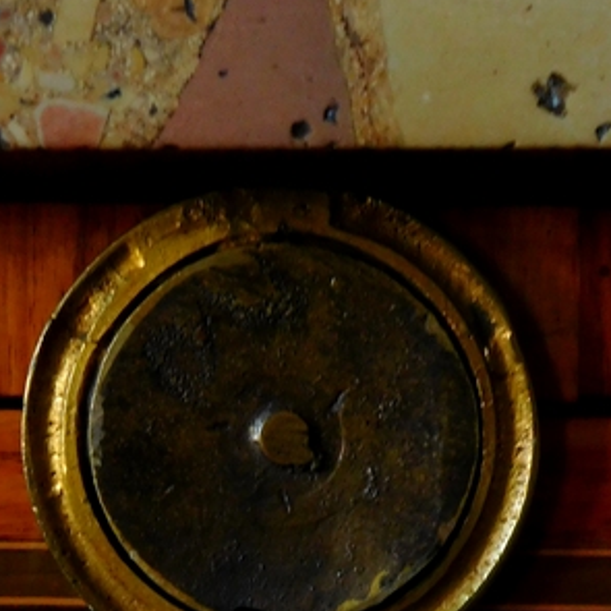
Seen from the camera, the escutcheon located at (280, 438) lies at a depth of 15.5 centimetres.
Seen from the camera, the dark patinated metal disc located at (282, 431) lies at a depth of 15.5 centimetres.
